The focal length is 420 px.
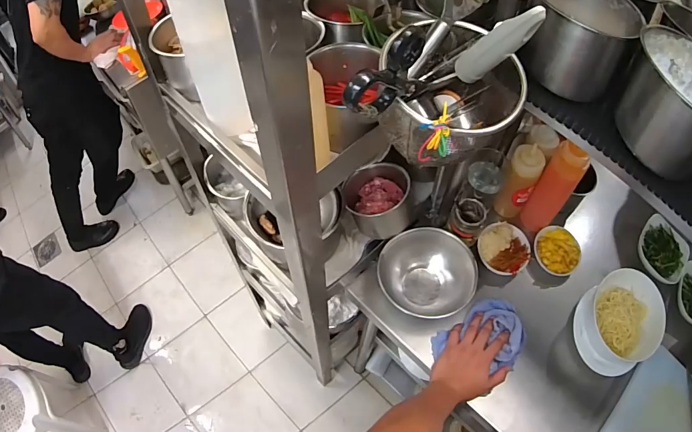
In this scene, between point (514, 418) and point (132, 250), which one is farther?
point (132, 250)

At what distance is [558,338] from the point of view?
703 mm

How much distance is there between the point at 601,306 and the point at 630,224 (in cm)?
22.8

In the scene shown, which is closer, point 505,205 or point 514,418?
point 514,418

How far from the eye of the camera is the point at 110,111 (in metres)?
1.411

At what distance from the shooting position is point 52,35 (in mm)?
904

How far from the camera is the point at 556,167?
2.231ft

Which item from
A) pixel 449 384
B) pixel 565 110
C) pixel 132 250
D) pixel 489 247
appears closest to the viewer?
pixel 565 110

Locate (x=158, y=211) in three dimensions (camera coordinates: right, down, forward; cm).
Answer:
(-88.1, -0.6, 181.8)

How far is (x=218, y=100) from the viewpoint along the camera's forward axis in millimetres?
477

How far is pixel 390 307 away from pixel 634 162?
0.519m

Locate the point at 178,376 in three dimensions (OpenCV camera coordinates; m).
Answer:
(-0.634, 0.656, 1.453)

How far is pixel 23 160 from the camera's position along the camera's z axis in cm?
200.9

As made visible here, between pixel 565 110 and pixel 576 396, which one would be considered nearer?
pixel 565 110

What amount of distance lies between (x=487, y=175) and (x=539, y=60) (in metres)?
0.368

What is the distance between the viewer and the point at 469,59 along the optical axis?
0.995 ft

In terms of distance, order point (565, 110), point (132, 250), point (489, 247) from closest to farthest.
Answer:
1. point (565, 110)
2. point (489, 247)
3. point (132, 250)

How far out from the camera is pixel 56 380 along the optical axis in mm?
1286

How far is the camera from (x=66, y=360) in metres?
1.333

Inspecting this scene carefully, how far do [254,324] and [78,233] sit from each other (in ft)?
3.068

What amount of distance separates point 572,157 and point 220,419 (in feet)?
4.635

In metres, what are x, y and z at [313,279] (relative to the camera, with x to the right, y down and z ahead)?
(-0.046, 0.093, 0.597)

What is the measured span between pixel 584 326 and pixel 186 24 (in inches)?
32.59
